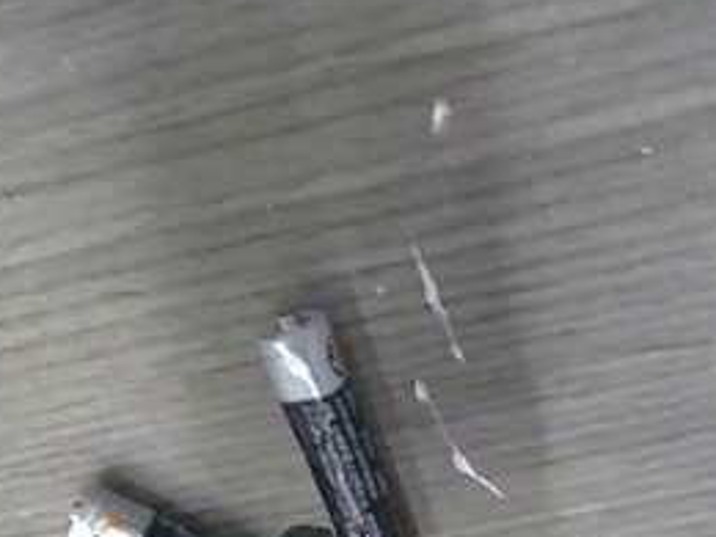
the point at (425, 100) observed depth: 154 millimetres.
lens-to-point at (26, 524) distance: 179 millimetres.
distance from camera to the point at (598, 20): 149 millimetres.
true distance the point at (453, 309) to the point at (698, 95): 42 millimetres.
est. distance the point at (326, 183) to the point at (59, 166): 35 millimetres.
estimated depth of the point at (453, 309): 162 millimetres.
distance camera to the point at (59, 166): 163 millimetres.
